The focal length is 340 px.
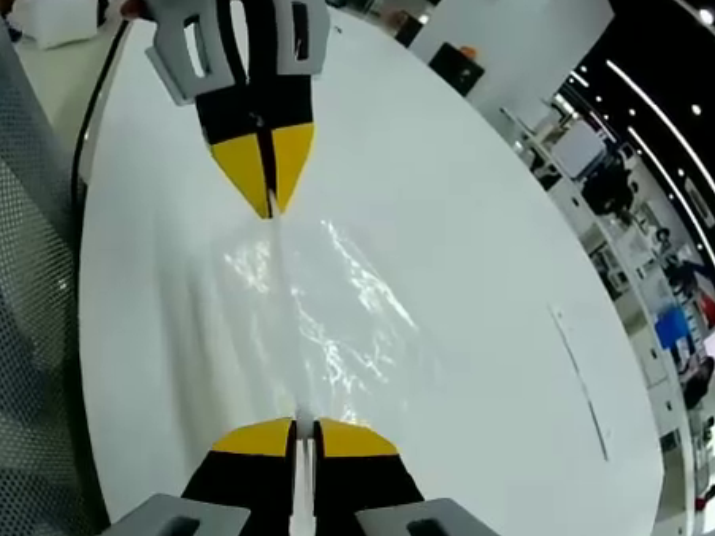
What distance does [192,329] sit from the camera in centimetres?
17.8

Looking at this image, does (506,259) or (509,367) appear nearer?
(509,367)

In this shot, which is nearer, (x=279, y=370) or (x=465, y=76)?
(x=279, y=370)

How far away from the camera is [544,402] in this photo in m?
0.34

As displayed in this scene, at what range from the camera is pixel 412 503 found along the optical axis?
0.185 feet

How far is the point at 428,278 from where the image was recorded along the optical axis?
1.098ft

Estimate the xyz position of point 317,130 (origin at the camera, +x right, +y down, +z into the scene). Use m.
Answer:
(-0.046, -0.171, 0.389)

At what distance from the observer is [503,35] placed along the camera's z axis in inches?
75.16

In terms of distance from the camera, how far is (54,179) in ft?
0.51

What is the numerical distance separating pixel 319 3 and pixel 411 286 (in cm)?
24.9

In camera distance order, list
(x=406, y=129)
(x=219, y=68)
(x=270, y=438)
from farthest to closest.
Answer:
1. (x=406, y=129)
2. (x=219, y=68)
3. (x=270, y=438)

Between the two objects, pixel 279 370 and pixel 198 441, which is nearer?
pixel 198 441

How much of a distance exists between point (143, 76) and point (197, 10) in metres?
0.29

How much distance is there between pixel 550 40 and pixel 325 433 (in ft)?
9.90

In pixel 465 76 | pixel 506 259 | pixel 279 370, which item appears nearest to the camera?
pixel 279 370

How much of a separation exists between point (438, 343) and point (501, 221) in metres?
0.36

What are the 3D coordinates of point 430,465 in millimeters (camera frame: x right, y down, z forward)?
(59, 146, 213)

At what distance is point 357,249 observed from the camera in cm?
29.9

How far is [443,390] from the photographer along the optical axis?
261 mm

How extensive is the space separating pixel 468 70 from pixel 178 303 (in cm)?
249.0

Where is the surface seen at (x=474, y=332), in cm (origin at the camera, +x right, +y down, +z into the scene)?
(12.4, 6.7, 33.0)

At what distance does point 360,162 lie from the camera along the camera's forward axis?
1.300ft

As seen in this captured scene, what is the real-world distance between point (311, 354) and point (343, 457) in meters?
0.14
